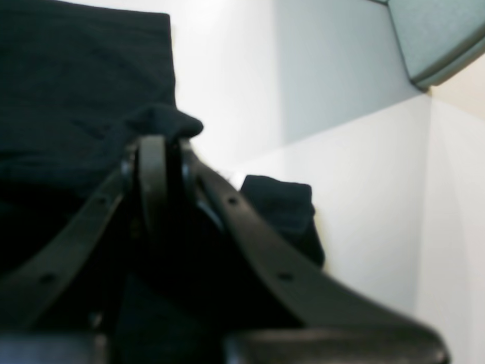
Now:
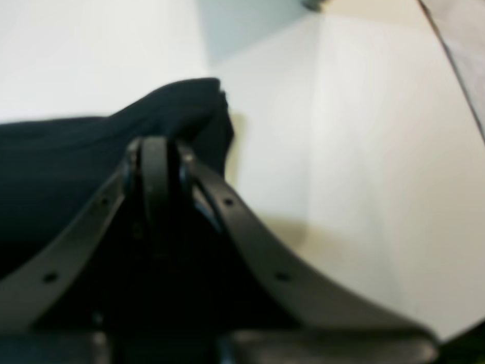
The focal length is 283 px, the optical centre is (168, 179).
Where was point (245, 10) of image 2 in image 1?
[339, 78]
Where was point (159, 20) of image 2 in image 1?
[230, 72]
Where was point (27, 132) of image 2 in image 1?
[15, 203]
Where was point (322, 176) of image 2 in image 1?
hidden
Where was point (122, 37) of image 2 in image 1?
[179, 84]
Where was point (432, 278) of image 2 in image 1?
out of view
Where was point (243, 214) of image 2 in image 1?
on the gripper
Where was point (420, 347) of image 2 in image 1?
on the gripper
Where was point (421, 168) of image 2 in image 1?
out of view
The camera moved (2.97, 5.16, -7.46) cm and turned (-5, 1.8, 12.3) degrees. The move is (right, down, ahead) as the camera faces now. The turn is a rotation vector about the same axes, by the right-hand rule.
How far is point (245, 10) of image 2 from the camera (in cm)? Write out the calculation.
In image 1: (339, 78)
Lens distortion: small
With the camera's turn undone = (339, 78) rotated by (5, -1.8, -12.3) degrees = (305, 17)
Shift in x = 305 - 245 = 60 px
Pixels from centre = 305 - 168 = 137 px
Depth = (focal length * move right - pixels from centre * move ahead) / shift = (283 * 2.97 - 137 * (-7.46)) / 60 = (840.51 - (-1022.02)) / 60 = 1862.53 / 60 = 31.0 cm
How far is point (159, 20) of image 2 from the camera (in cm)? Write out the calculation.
In image 1: (230, 72)
Lens distortion: small
With the camera's turn undone = (230, 72) rotated by (5, -1.8, -12.3) degrees = (195, 33)
Shift in x = 195 - 159 = 36 px
Pixels from centre = 195 - 168 = 27 px
Depth = (focal length * move right - pixels from centre * move ahead) / shift = (283 * 2.97 - 27 * (-7.46)) / 36 = (840.51 - (-201.42)) / 36 = 1041.93 / 36 = 28.9 cm
